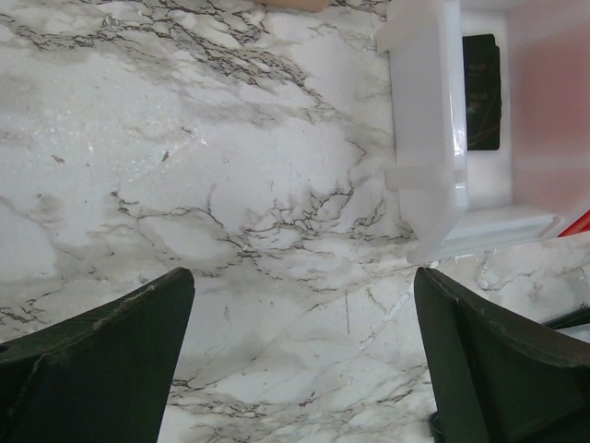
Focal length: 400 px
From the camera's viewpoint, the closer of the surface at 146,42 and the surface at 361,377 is the surface at 146,42.
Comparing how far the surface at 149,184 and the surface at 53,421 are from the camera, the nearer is the surface at 53,421.
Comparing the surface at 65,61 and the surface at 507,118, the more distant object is the surface at 507,118.
